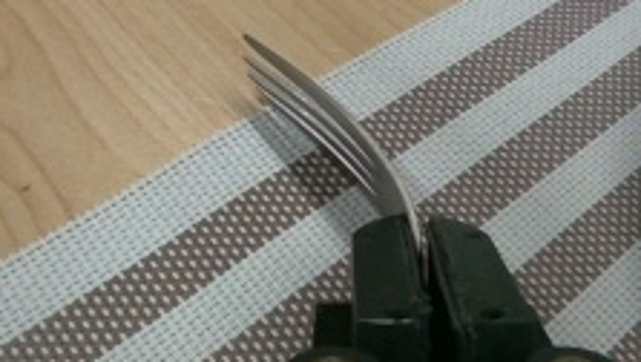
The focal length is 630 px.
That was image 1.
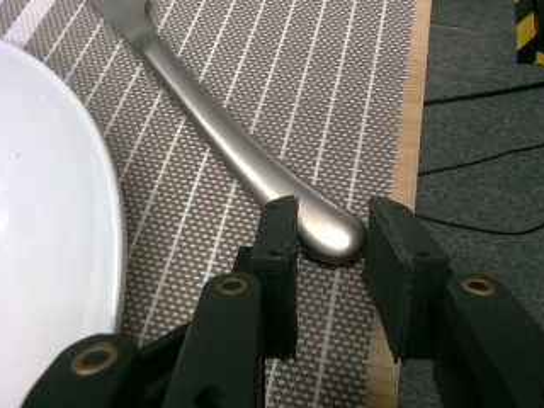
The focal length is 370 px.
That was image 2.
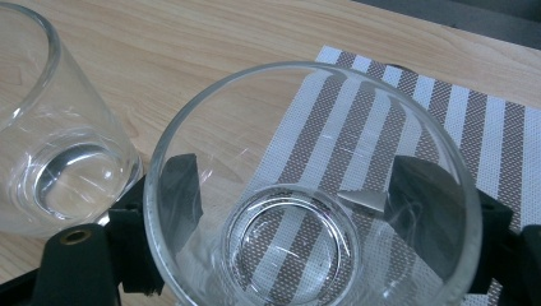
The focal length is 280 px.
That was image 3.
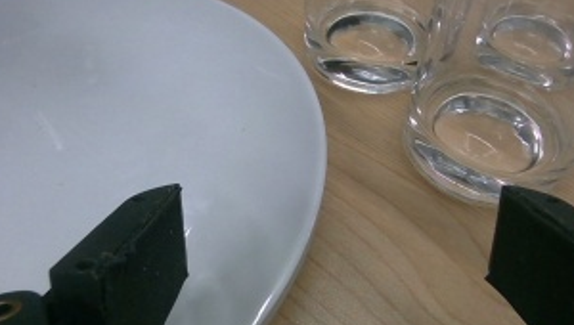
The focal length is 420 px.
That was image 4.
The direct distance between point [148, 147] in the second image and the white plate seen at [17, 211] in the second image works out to 1.7 in.
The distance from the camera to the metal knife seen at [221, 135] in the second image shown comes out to 5.0 in.
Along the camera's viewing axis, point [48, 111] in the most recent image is 6.7 in out.
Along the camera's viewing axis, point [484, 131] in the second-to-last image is 6.7 in out.
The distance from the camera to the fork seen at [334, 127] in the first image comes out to 4.8 in.
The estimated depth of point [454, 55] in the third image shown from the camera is 7.9 in.
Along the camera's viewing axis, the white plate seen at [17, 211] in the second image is 4.7 in out.
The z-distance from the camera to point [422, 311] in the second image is 2.8 in.
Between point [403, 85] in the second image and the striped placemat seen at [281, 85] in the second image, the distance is 1.8 in.
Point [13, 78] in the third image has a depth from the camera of 5.9 in.
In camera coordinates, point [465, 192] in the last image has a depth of 5.8 in.
